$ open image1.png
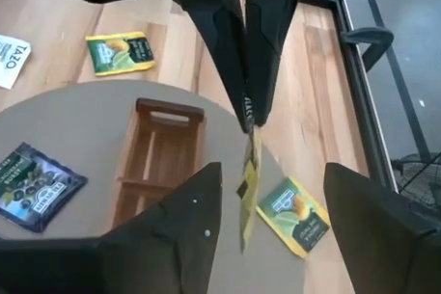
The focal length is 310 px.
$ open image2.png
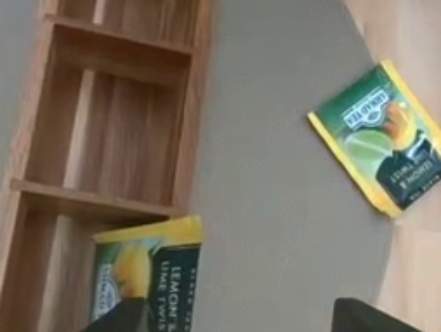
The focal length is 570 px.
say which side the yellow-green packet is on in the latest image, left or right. Right
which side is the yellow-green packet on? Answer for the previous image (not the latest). Left
